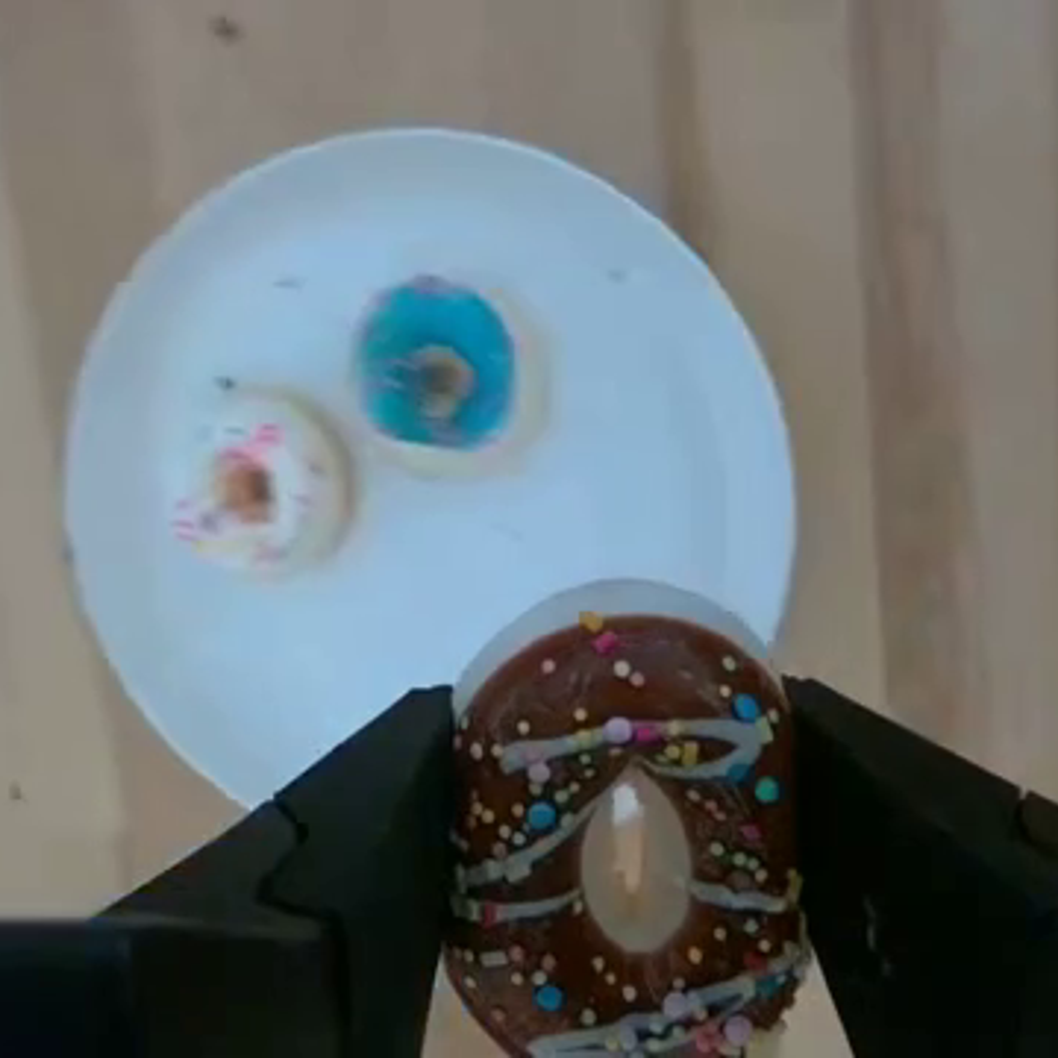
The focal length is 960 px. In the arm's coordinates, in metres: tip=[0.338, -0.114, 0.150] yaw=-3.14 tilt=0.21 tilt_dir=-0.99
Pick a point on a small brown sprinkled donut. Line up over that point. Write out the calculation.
Small brown sprinkled donut: at (624, 833)
Spot straight below the gripper: (603, 705)
Error right in the picture ≈ 0.002 m
Error up in the picture ≈ -0.005 m
Picture right, in the arm's axes = (cos(yaw), sin(yaw)) = (cos(-3.14), sin(-3.14)) = (-1.000, -0.002)
Picture up, in the arm's axes = (-sin(yaw), cos(yaw)) = (0.002, -1.000)
Move = error right · picture right + error up · picture up = 0.002 · (-1.000, -0.002) + (-0.005) · (0.002, -1.000) = (-0.002, 0.005) m
Goal = tip + move = (0.338, -0.114) + (-0.002, 0.005) = (0.336, -0.109) m
Length of the move = √((-0.002)² + 0.005²) = 0.005 m
Lined up to begin with (within 0.02 m)? 0.005 < 0.02, so yes
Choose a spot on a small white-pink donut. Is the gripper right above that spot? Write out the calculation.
Small white-pink donut: at (260, 489)
Spot straight below the gripper: (603, 705)
Error right in the picture ≈ -0.098 m
Error up in the picture ≈ 0.006 m
Picture right, in the arm's axes = (cos(yaw), sin(yaw)) = (cos(-3.14), sin(-3.14)) = (-1.000, -0.002)
Picture up, in the arm's axes = (-sin(yaw), cos(yaw)) = (0.002, -1.000)
Move = error right · picture right + error up · picture up = -0.098 · (-1.000, -0.002) + 0.006 · (0.002, -1.000) = (0.098, -0.006) m
Goal = tip + move = (0.338, -0.114) + (0.098, -0.006) = (0.436, -0.120) m
Length of the move = √(0.098² + (-0.006)²) = 0.098 m
Lined up (within 0.02 m)? 0.098 ≥ 0.02, so no
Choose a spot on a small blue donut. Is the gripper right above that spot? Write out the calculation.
Small blue donut: at (442, 365)
Spot straight below the gripper: (603, 705)
Error right in the picture ≈ -0.046 m
Error up in the picture ≈ 0.039 m
Picture right, in the arm's axes = (cos(yaw), sin(yaw)) = (cos(-3.14), sin(-3.14)) = (-1.000, -0.002)
Picture up, in the arm's axes = (-sin(yaw), cos(yaw)) = (0.002, -1.000)
Move = error right · picture right + error up · picture up = -0.046 · (-1.000, -0.002) + 0.039 · (0.002, -1.000) = (0.046, -0.039) m
Goal = tip + move = (0.338, -0.114) + (0.046, -0.039) = (0.384, -0.153) m
Length of the move = √(0.046² + (-0.039)²) = 0.060 m
Lined up (within 0.02 m)? 0.060 ≥ 0.02, so no
